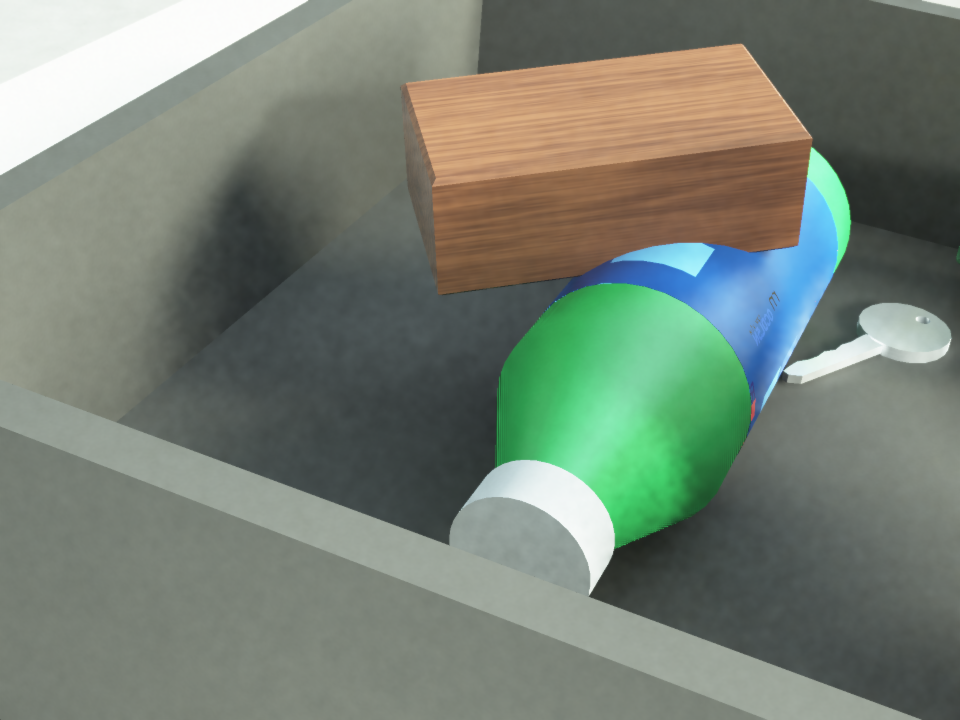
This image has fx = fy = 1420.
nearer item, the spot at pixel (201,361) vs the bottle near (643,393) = The bottle near (643,393).
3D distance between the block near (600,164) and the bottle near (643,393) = 54 mm.
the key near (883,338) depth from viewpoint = 398 mm.
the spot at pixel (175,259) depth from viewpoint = 352 mm.
